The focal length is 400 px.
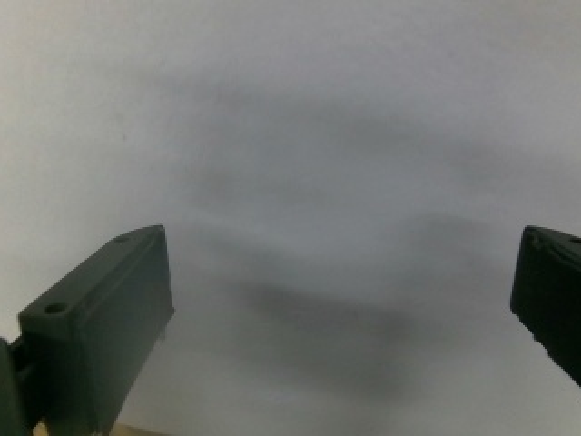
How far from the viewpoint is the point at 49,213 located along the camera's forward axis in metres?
0.12

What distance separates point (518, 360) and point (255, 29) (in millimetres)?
140

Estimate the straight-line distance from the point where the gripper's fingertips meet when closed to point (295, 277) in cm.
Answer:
2.3

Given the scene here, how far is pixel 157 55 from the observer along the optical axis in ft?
0.35

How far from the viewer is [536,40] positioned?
105mm

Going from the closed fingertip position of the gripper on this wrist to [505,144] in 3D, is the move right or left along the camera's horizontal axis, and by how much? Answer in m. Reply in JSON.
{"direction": "right", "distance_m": 0.050}

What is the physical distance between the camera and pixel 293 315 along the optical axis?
5.21 inches

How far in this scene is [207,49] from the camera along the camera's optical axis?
10.6 cm

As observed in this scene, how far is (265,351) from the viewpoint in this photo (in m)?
0.14

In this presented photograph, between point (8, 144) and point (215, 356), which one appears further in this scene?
point (215, 356)

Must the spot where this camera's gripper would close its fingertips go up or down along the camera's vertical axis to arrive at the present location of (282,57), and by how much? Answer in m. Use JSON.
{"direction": "up", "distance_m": 0.050}

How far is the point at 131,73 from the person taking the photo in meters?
0.11

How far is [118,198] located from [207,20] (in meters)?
0.06

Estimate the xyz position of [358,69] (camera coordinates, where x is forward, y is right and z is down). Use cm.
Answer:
(10.7, 1.9, -4.1)

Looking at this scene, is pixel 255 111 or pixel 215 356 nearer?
pixel 255 111

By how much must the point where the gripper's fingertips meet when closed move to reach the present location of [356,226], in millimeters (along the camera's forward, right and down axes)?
(10, 8, -4)

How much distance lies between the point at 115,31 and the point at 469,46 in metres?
0.10

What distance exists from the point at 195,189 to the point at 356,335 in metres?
0.07

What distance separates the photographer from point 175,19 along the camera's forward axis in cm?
10.4

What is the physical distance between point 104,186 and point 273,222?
0.05 meters

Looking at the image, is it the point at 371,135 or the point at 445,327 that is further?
the point at 445,327

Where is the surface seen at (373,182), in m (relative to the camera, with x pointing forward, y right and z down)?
(0.117, 0.025, -0.011)

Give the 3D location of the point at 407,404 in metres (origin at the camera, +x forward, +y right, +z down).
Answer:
(0.144, 0.043, 0.069)

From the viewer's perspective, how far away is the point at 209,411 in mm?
146
